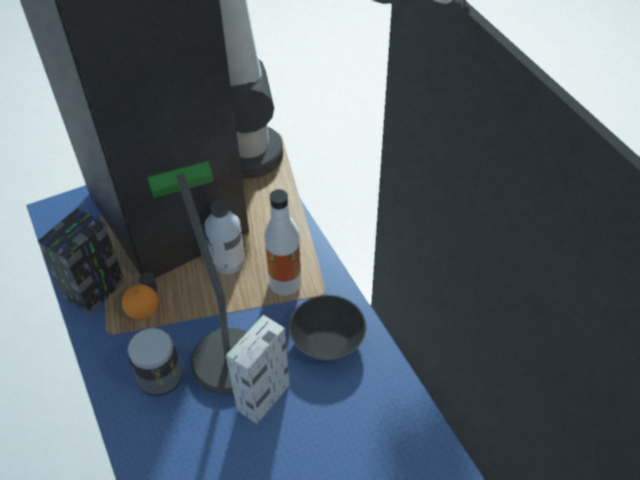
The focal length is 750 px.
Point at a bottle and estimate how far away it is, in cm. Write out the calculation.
Position in the image: (282, 247)
Edges: (265, 243), (299, 240)
Apparent span = sqrt((299 - 265)^2 + (243 - 240)^2) = 34 px
True span ≈ 5.7 cm
Depth = focal length * true span / apparent span = 750 * 5.7 / 34 = 125.7 cm
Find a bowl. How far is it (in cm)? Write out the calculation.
Position in the image: (327, 327)
Edges: (327, 295), (327, 360)
Apparent span = 360 - 295 = 65 px
True span ≈ 11.7 cm
Depth = focal length * true span / apparent span = 750 * 11.7 / 65 = 135.0 cm
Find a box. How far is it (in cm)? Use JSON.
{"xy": [259, 368], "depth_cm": 110.8}
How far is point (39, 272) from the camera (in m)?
2.603
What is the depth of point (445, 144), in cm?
159.9
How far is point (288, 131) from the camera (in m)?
3.054
